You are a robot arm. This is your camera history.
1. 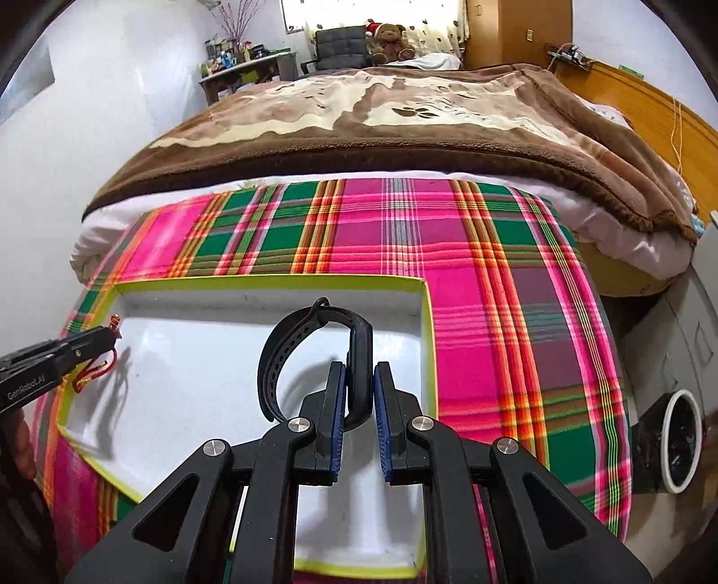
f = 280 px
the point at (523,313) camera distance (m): 0.166
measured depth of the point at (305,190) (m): 0.278
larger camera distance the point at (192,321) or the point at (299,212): point at (299,212)
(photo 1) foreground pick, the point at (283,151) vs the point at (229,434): point at (229,434)
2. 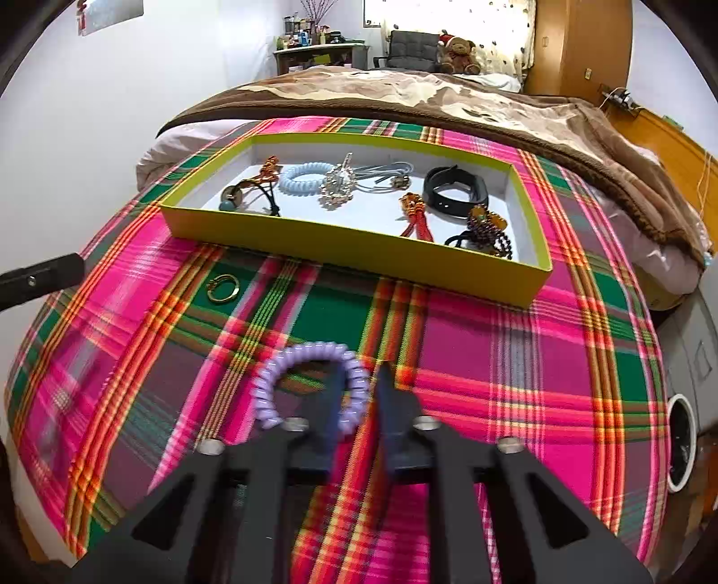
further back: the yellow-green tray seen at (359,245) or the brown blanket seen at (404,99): brown blanket
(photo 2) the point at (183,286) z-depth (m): 0.161
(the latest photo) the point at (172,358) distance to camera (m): 0.129
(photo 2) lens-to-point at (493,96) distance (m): 0.988
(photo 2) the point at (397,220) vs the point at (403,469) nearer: point at (403,469)
